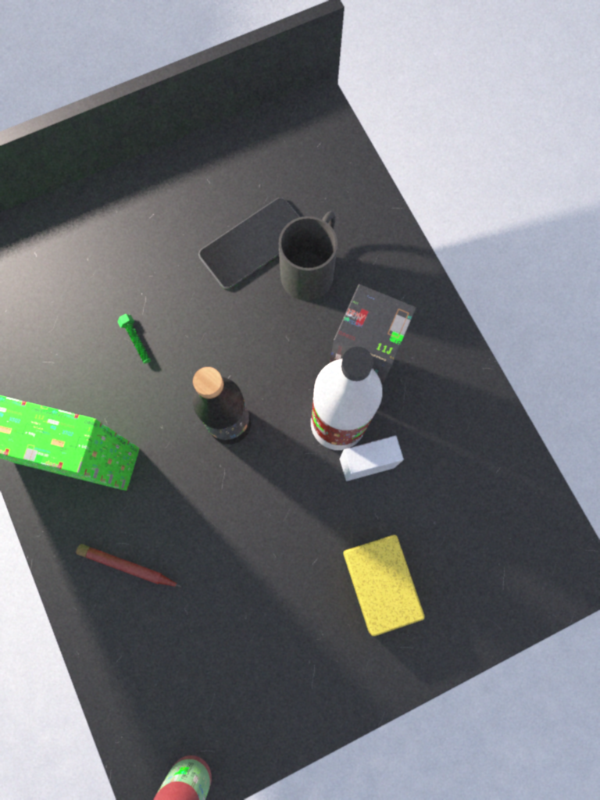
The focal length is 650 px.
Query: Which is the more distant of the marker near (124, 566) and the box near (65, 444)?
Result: the marker
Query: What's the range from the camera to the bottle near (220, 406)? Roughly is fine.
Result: 73 cm
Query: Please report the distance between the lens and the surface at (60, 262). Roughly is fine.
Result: 96 cm
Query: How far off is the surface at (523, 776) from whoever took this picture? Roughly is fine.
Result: 158 cm
